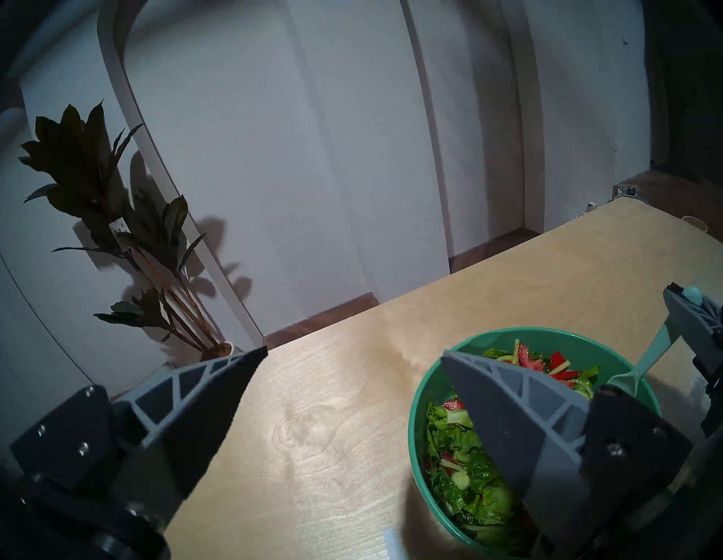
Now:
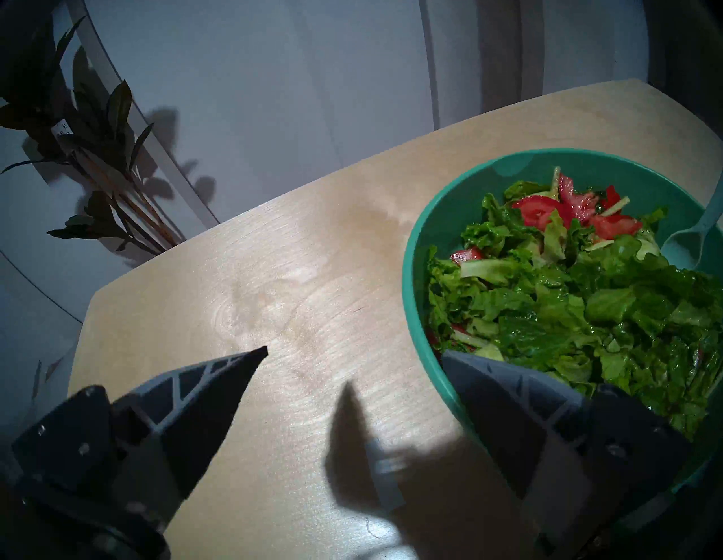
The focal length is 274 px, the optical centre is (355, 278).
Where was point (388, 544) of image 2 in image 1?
out of view
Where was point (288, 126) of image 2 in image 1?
[319, 238]
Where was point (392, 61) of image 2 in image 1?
[408, 186]
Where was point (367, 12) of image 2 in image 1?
[387, 147]
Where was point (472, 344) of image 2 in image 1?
[452, 467]
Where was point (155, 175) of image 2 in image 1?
[201, 275]
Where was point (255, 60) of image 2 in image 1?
[294, 185]
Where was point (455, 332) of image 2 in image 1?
[442, 461]
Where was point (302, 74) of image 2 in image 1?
[333, 197]
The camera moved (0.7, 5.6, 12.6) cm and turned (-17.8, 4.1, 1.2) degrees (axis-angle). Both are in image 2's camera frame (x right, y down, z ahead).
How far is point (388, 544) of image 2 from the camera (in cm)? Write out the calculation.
Match in image 1: out of view, so can't triangulate
Estimated depth ≈ 13.7 cm
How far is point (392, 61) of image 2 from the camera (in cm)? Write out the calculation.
Match in image 1: (408, 186)
Lens distortion: too large to triangulate
Estimated depth ≈ 110.8 cm
